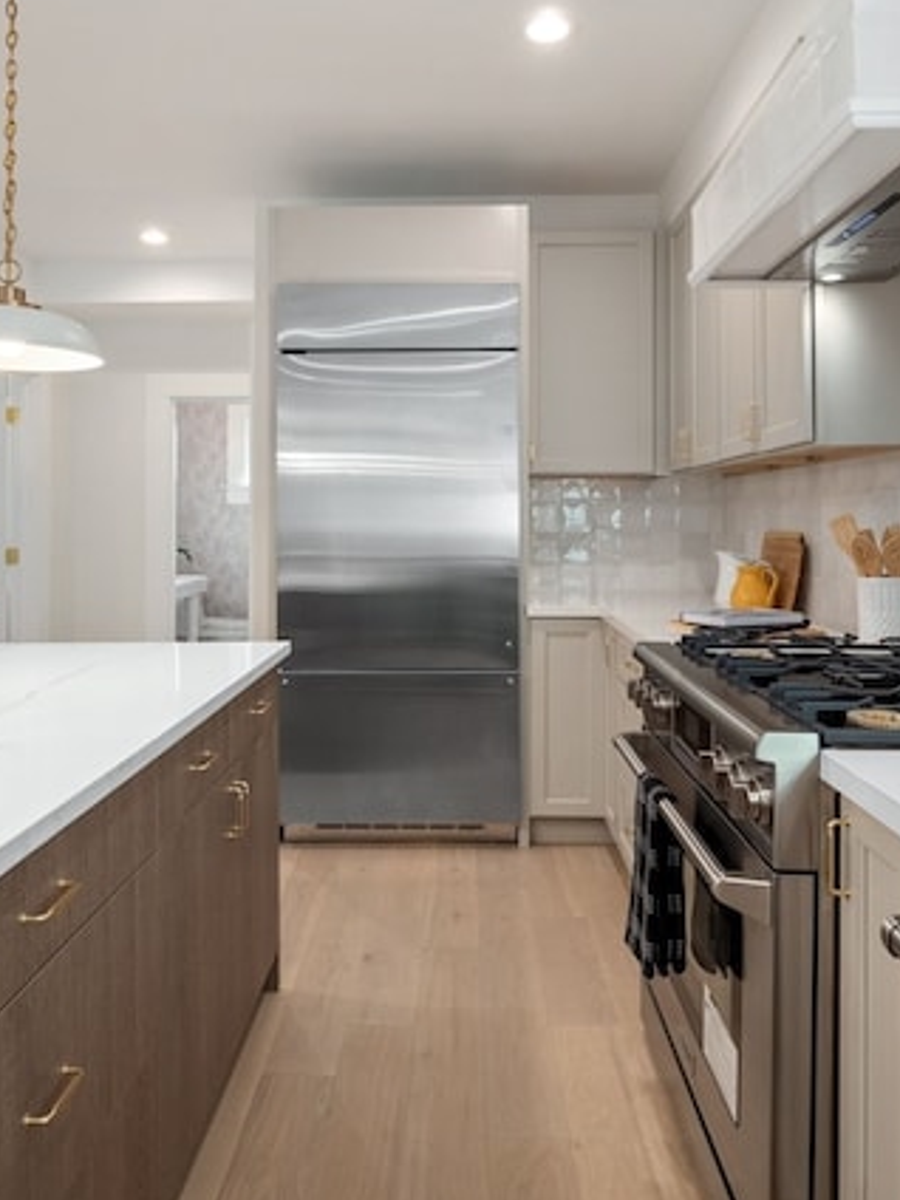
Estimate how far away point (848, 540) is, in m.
2.578
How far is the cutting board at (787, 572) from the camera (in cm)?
319.1
